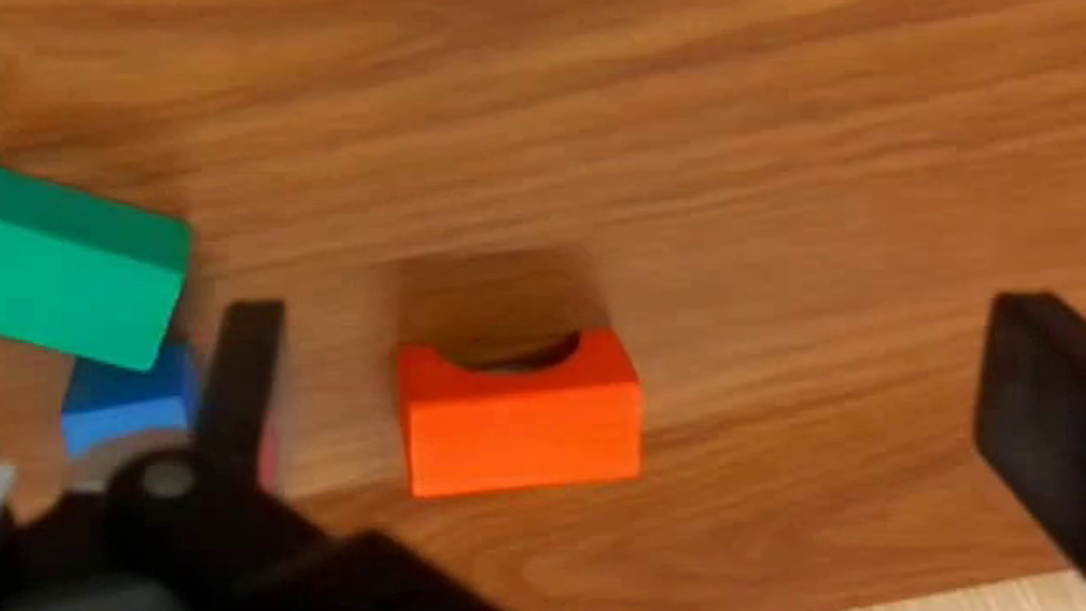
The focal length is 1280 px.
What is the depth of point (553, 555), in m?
0.38
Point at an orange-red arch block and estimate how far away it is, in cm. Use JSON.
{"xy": [506, 429], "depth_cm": 32.9}
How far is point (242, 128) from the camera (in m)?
0.32
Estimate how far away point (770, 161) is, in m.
0.34
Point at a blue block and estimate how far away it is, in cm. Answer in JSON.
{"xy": [125, 403], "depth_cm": 31.5}
